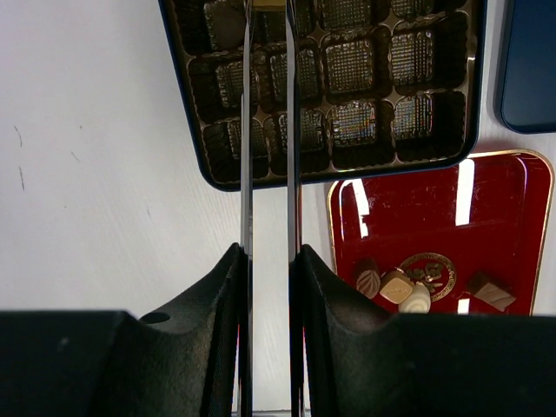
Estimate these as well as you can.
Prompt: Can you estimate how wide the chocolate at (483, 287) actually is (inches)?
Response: 0.8 inches

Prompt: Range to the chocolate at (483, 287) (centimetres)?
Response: 29.4 centimetres

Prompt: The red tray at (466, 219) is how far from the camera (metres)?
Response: 0.287 metres

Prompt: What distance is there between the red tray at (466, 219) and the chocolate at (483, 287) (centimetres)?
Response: 6.2 centimetres

